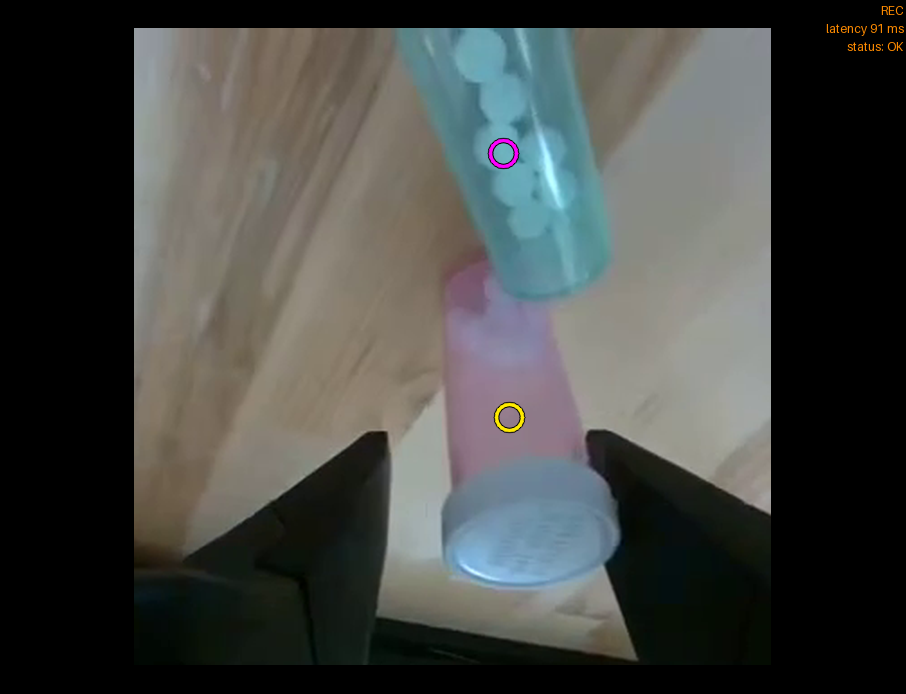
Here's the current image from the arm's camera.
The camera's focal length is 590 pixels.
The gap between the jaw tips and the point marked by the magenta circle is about 0.054 metres.
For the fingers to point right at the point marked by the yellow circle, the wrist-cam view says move up.
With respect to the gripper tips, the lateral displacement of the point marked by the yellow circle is 0.002 metres to the right.
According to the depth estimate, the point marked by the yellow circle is 0.093 metres from the camera.
